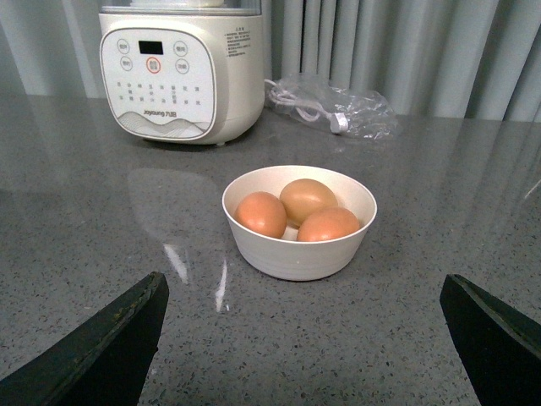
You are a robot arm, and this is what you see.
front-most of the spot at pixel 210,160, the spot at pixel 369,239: the spot at pixel 369,239
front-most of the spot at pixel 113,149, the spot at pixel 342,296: the spot at pixel 342,296
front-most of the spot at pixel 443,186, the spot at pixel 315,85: the spot at pixel 443,186
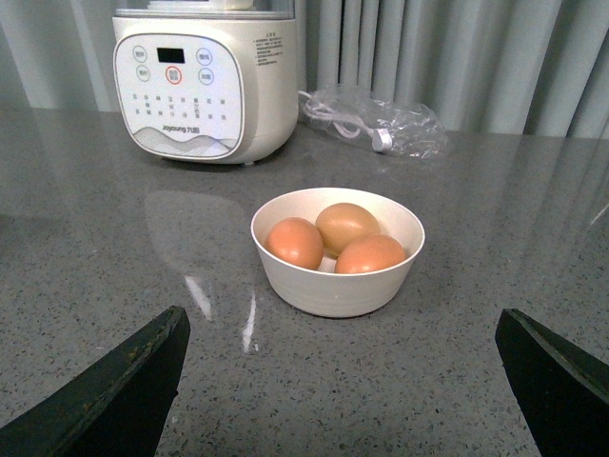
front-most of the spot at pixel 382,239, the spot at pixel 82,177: the spot at pixel 382,239
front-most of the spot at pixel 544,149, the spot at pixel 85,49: the spot at pixel 544,149
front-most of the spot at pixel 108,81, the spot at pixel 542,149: the spot at pixel 542,149
